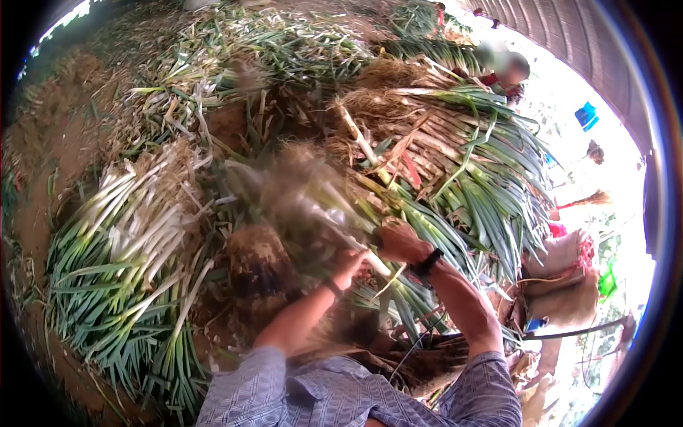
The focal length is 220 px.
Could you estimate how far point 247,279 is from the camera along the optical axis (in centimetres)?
36.9

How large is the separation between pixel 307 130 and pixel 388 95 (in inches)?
21.86

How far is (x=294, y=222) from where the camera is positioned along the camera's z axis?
32.37 inches

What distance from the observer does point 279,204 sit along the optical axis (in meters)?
0.828

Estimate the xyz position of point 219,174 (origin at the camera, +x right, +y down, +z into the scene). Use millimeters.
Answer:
(-451, -128, 830)

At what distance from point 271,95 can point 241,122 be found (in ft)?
0.800

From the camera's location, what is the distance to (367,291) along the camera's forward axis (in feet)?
2.725

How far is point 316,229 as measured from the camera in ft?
2.710

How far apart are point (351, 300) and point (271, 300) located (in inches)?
19.80

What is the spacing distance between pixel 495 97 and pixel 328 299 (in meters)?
0.975

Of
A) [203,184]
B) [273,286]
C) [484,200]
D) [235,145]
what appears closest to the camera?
[273,286]

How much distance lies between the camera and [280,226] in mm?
817

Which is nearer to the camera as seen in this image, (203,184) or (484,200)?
(484,200)

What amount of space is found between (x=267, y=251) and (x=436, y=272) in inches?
12.61

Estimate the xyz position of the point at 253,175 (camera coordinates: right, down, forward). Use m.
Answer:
(-0.301, -0.121, 0.855)

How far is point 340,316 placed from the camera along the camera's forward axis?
82.1cm

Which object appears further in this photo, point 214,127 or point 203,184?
point 214,127

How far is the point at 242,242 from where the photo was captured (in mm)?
378

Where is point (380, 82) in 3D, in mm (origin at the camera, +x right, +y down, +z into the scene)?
(211, -481, 747)

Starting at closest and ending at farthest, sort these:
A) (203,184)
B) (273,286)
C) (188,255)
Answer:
(273,286) < (188,255) < (203,184)

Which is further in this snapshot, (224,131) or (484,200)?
(224,131)

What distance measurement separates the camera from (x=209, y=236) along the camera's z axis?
0.749m

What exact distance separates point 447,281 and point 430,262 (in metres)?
0.053
